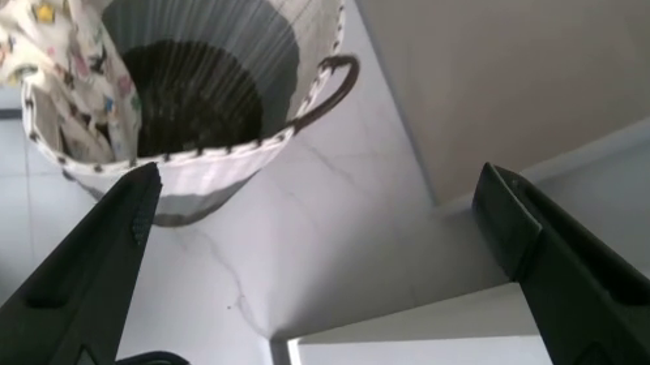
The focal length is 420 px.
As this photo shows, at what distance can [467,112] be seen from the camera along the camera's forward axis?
112.2 centimetres

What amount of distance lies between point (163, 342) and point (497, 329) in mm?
595

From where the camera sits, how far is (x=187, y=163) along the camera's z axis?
43.8 cm

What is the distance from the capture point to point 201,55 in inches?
33.54

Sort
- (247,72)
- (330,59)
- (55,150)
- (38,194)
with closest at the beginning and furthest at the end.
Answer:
(55,150) < (330,59) < (38,194) < (247,72)

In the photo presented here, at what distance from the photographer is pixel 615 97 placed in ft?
2.891

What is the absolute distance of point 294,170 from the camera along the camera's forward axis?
1.026 metres

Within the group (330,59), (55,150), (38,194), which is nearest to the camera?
(55,150)

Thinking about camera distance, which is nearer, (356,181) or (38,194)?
(38,194)

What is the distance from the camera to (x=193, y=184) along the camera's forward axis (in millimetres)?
517

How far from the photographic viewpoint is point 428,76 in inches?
47.28

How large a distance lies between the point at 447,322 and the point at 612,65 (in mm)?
648

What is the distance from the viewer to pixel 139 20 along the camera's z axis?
68.5 centimetres

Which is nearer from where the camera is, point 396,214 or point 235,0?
point 235,0

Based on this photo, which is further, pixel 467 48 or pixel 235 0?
pixel 467 48

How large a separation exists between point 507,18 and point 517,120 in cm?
24.2

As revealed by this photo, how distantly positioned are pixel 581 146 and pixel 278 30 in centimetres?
67.6

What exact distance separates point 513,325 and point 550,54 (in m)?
0.728

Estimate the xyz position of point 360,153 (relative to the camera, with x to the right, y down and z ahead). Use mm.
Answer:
(93, -81, 1152)

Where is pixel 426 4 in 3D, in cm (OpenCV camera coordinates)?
(27.6, -49.5, 119.5)

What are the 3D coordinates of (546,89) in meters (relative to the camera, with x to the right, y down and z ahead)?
(0.487, -0.208, 0.976)

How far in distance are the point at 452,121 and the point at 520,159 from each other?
0.677 feet

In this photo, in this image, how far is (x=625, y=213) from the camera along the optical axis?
0.976 metres
